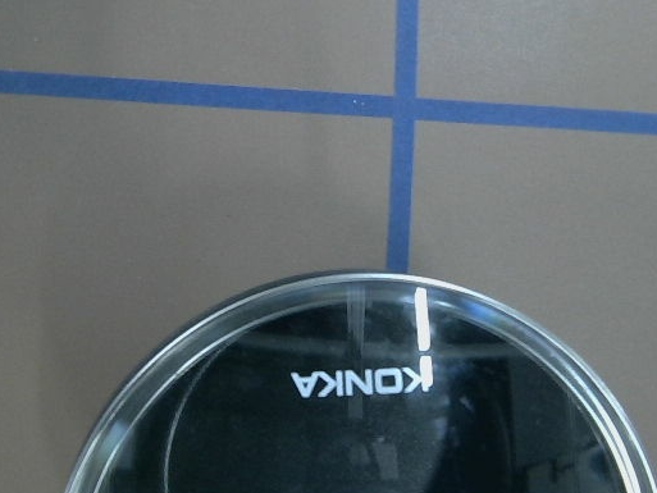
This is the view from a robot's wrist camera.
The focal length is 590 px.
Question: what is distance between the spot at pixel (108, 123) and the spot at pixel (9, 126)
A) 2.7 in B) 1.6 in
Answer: B

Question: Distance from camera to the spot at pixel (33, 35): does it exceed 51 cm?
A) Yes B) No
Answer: B

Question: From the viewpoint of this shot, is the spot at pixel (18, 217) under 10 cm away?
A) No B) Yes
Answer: A

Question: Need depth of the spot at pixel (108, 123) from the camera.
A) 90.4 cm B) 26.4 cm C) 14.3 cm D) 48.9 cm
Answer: B

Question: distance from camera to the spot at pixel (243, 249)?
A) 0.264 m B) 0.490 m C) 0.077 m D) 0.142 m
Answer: A

